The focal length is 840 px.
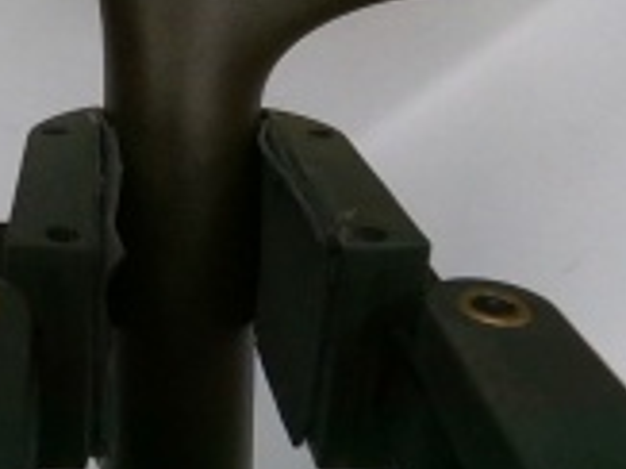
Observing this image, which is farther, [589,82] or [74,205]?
[589,82]

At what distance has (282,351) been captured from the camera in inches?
3.63

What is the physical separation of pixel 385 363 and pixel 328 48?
15.7 centimetres

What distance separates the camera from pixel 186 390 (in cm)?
9.5

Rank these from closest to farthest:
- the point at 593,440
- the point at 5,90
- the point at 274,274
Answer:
the point at 593,440 < the point at 274,274 < the point at 5,90

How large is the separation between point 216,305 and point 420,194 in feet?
0.388

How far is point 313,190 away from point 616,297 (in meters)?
0.133

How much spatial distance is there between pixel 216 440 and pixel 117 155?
0.113 ft

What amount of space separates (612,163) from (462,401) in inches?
6.61

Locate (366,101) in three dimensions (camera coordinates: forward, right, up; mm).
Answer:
(221, 13, 34)

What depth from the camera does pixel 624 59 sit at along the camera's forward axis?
24.1 centimetres

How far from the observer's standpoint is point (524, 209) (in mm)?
212

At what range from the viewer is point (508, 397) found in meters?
0.066

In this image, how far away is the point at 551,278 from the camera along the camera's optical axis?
203 mm

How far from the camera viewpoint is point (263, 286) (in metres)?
0.099

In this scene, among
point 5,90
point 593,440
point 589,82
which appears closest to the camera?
point 593,440

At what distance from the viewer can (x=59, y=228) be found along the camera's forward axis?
0.076m

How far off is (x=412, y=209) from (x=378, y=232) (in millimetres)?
125

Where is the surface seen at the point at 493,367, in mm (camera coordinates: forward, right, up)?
(70, 13, -10)

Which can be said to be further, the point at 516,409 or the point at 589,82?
the point at 589,82

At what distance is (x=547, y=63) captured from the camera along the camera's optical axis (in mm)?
236

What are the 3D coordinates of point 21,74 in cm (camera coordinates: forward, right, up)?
(20.7, -7.6, 4.2)
